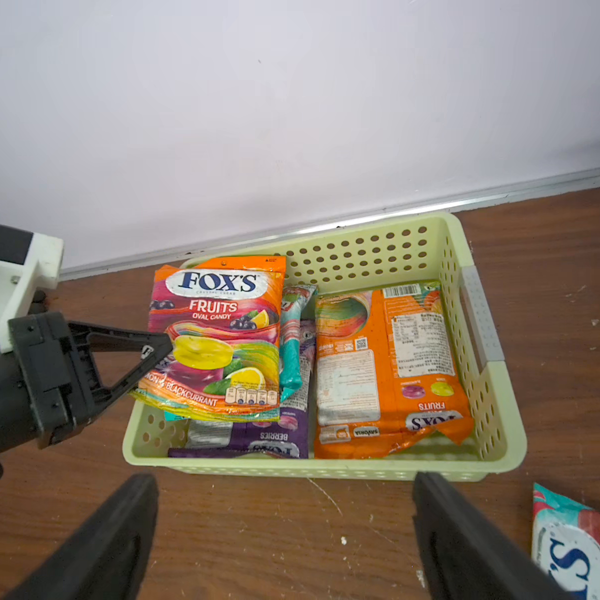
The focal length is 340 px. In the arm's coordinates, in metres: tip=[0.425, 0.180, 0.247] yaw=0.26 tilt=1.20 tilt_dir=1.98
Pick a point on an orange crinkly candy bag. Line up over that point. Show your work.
Orange crinkly candy bag: pixel (216, 333)
Where the gripper would land: (368, 569)
Gap right in the picture ≈ -0.094 m
Gap up in the picture ≈ 0.159 m
Picture right, in the arm's axes = (cos(yaw), sin(yaw)) = (cos(0.26), sin(0.26)) = (0.966, 0.257)
Picture up, in the arm's axes = (-sin(yaw), cos(yaw)) = (-0.257, 0.966)
Move = gap right · picture right + gap up · picture up = -0.094 · (0.966, 0.257) + 0.159 · (-0.257, 0.966) = (-0.132, 0.129) m
New position = tip + move = (0.425, 0.180) + (-0.132, 0.129) = (0.293, 0.309) m
Length of the move = √((-0.132)² + 0.129²) = 0.185 m
Lined up before the move (within 0.02 m)? 0.185 ≥ 0.02, so no
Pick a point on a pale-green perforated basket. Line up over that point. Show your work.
Pale-green perforated basket: pixel (295, 468)
Where the gripper would land: (368, 569)
Gap right in the picture ≈ -0.034 m
Gap up in the picture ≈ 0.052 m
Picture right, in the arm's axes = (cos(yaw), sin(yaw)) = (cos(0.26), sin(0.26)) = (0.966, 0.257)
Picture up, in the arm's axes = (-sin(yaw), cos(yaw)) = (-0.257, 0.966)
Move = gap right · picture right + gap up · picture up = -0.034 · (0.966, 0.257) + 0.052 · (-0.257, 0.966) = (-0.046, 0.041) m
New position = tip + move = (0.425, 0.180) + (-0.046, 0.041) = (0.379, 0.221) m
Length of the move = √((-0.046)² + 0.041²) = 0.062 m
Lined up before the move (within 0.02 m)? 0.062 ≥ 0.02, so no
